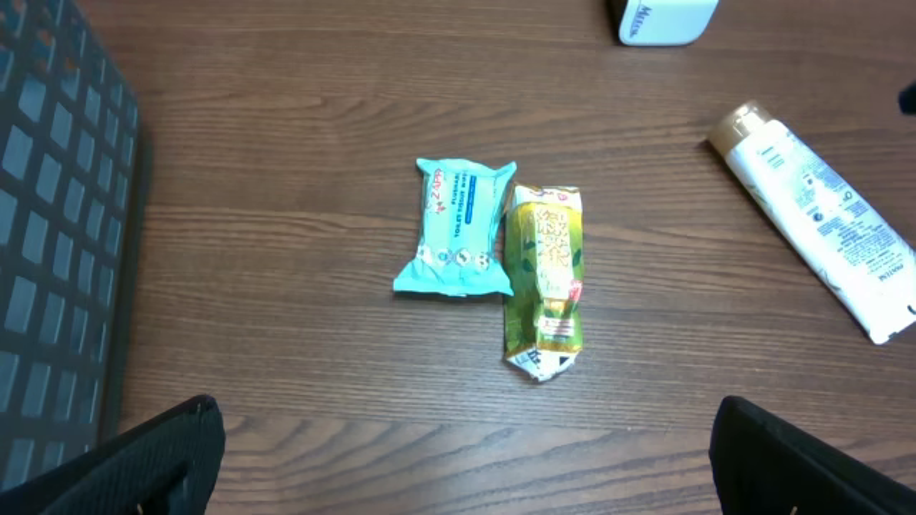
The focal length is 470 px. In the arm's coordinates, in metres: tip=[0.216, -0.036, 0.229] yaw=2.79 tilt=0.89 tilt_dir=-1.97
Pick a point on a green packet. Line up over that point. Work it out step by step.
Green packet: pixel (546, 266)
Going straight down, the gripper lands at: (435, 455)
Gap right in the image ~ 0.071 m
Gap up in the image ~ 0.119 m
Image right, in the arm's axes = (cos(yaw), sin(yaw)) = (cos(2.79), sin(2.79)) = (-0.939, 0.344)
Image up, in the arm's axes = (-sin(yaw), cos(yaw)) = (-0.344, -0.939)
Move = gap right * image right + gap up * image up = 0.071 * (-0.939, 0.344) + 0.119 * (-0.344, -0.939) = (-0.108, -0.087) m
Target = tip + move = (0.216, -0.036) + (-0.108, -0.087) = (0.108, -0.123) m
Length of the move = sqrt((-0.108)**2 + (-0.087)**2) = 0.139 m
Lined up before moving (within 0.02 m)? 0.139 >= 0.02, so no
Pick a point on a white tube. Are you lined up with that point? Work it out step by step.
White tube: pixel (856, 255)
Going straight down, the gripper lands at: (435, 455)
Gap right in the image ~ 0.323 m
Gap up in the image ~ 0.144 m
Image right, in the arm's axes = (cos(yaw), sin(yaw)) = (cos(2.79), sin(2.79)) = (-0.939, 0.344)
Image up, in the arm's axes = (-sin(yaw), cos(yaw)) = (-0.344, -0.939)
Move = gap right * image right + gap up * image up = 0.323 * (-0.939, 0.344) + 0.144 * (-0.344, -0.939) = (-0.353, -0.024) m
Target = tip + move = (0.216, -0.036) + (-0.353, -0.024) = (-0.137, -0.060) m
Length of the move = sqrt((-0.353)**2 + (-0.024)**2) = 0.354 m
Lined up (within 0.02 m)? 0.354 >= 0.02, so no
